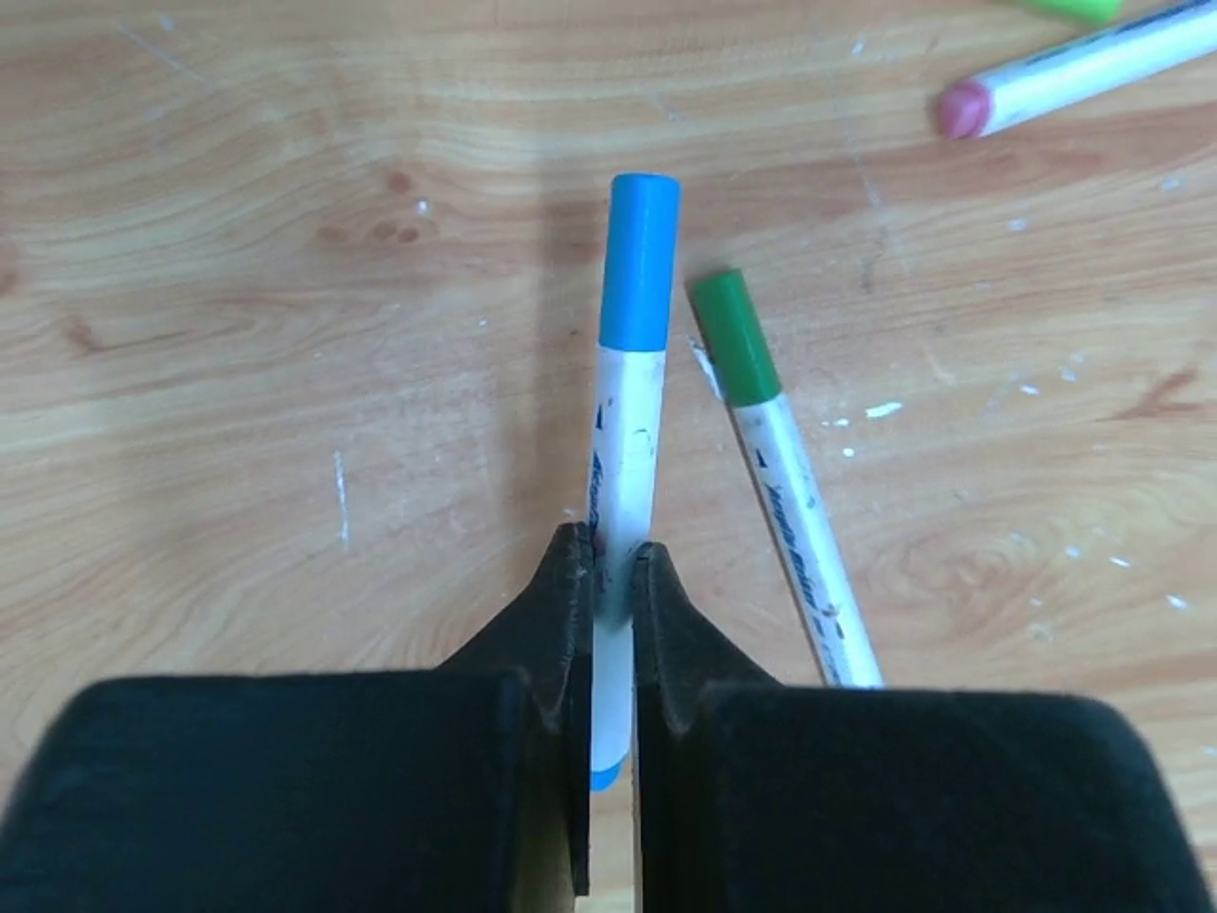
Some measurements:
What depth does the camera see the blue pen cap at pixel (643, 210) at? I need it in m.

0.126 m, roughly.

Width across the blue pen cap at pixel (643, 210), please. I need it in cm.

Approximately 1.2 cm.

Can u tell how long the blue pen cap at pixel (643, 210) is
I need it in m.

I'd say 0.030 m.

